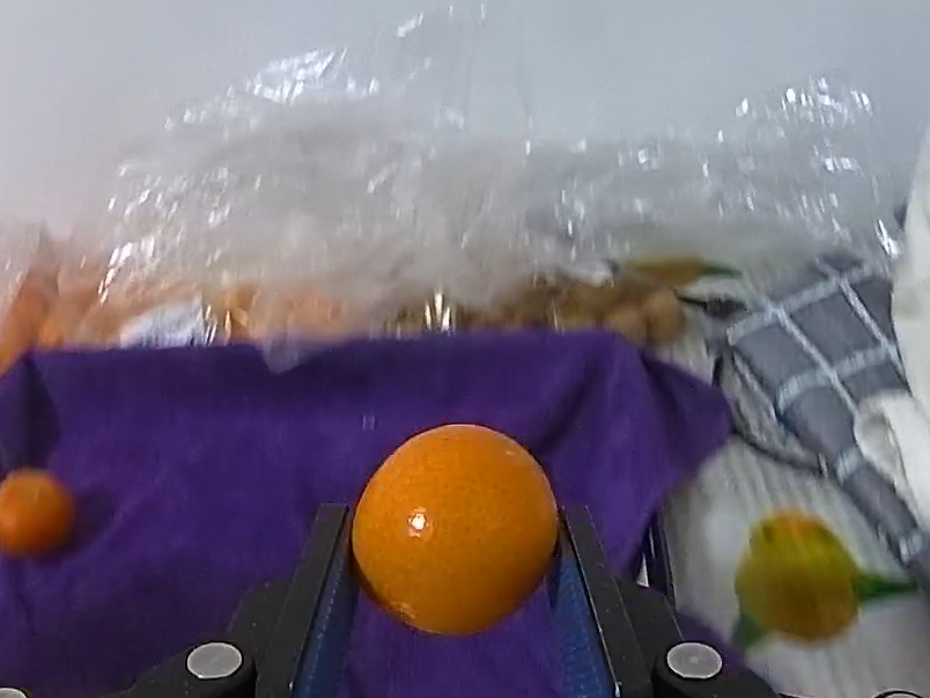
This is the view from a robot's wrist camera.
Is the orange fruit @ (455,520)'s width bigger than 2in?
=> no
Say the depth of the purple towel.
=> Close to 12.5in.
